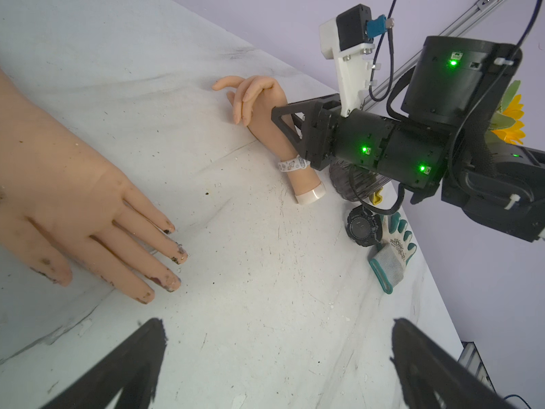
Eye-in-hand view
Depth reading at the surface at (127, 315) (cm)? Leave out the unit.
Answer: 19.7
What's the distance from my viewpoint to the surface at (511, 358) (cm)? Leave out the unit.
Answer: 54.0
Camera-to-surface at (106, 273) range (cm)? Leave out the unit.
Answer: 18.1
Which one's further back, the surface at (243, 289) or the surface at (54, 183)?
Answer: surface at (243, 289)
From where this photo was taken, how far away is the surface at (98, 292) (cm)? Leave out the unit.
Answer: 19.2
